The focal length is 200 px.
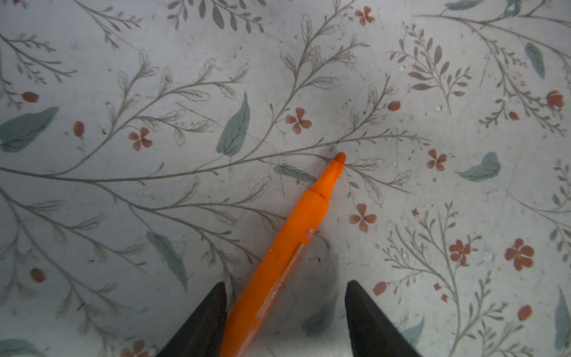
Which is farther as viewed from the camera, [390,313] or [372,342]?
[390,313]

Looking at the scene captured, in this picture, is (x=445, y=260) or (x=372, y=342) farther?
(x=445, y=260)

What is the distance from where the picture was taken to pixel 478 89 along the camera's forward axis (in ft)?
0.401

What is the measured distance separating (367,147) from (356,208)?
33mm

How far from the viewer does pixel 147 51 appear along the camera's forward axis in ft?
0.372

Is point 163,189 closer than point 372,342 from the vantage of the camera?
No

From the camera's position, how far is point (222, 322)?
85 mm

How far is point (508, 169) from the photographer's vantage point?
0.388 feet

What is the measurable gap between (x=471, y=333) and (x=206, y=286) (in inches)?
5.66

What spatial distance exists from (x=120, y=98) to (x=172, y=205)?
2.47 inches

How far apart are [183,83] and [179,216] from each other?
0.226 feet

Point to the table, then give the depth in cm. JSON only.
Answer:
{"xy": [433, 62], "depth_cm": 12.2}

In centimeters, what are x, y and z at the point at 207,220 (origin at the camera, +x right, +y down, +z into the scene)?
(-4.2, 2.1, 10.6)

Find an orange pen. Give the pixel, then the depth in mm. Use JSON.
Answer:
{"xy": [290, 244], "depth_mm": 93}

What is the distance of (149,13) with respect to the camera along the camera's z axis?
0.379ft

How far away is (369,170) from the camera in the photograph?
0.373ft

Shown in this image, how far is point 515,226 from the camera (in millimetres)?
115

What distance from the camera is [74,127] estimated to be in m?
0.107

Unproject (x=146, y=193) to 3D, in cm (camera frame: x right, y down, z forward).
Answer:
(-7.4, 0.7, 10.6)
